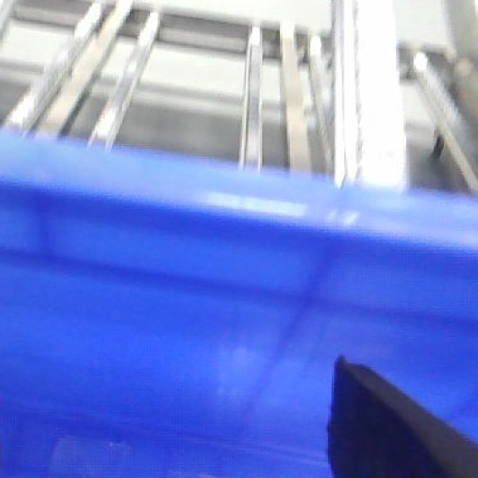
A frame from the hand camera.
gap between jaw tips and the blue crate located at (158, 307)?
6.3 cm
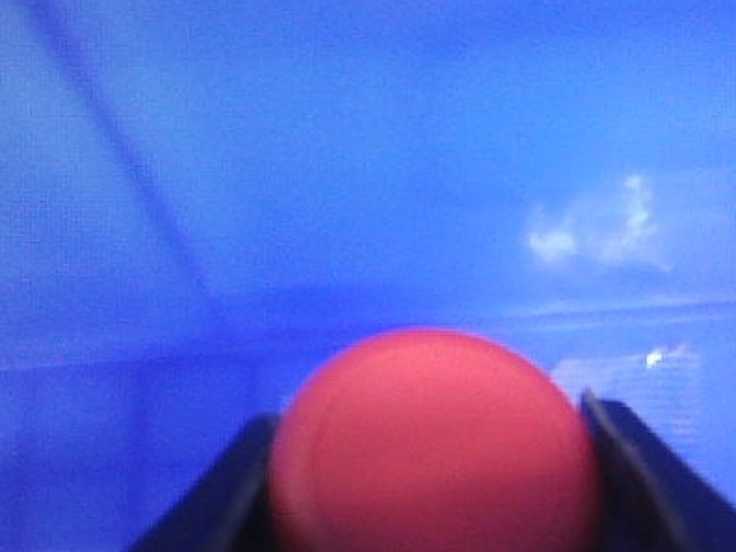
gap between jaw tips and the red button located at (435, 473)?
2.5 cm
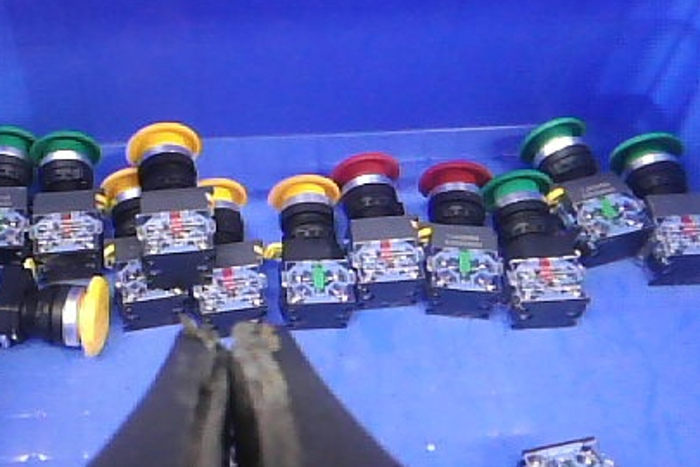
gap between jaw tips and the blue crate located at (370, 12)?
35.0 cm
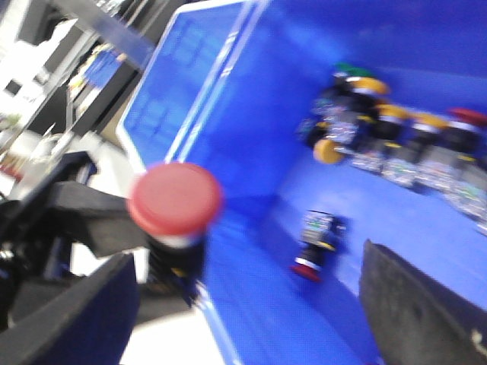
gap between jaw tips and the red button located at (175, 201)?
5.0 cm
